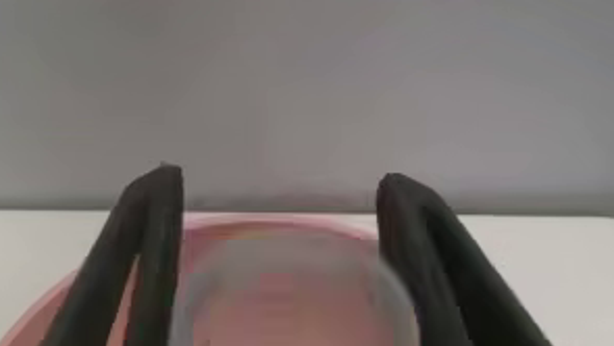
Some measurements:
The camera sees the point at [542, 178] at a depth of 29.1 cm.
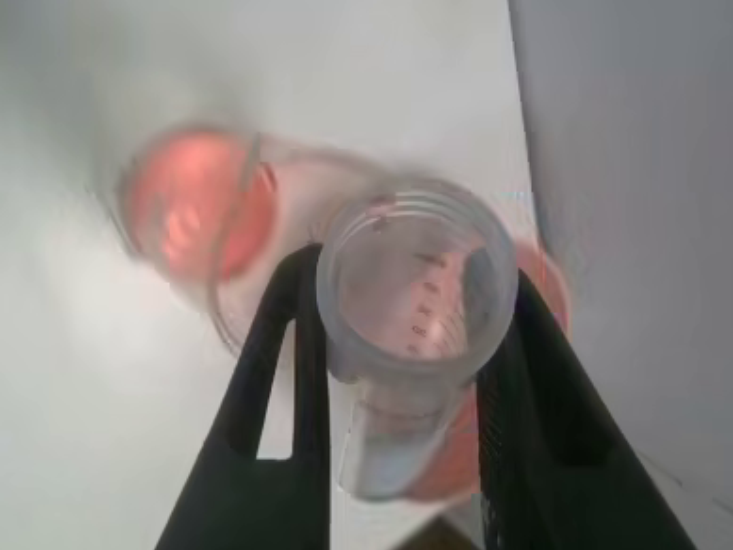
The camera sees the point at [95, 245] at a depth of 26.1 cm.
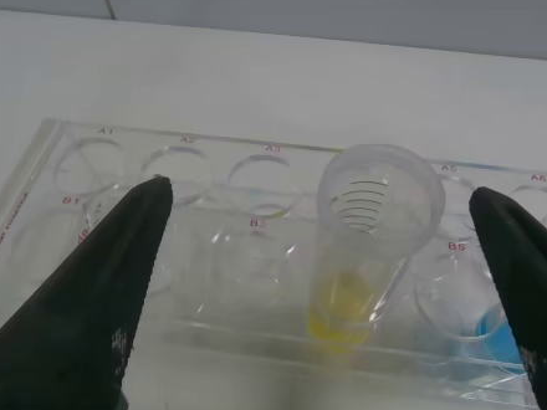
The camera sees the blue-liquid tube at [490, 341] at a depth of 15.8 cm.
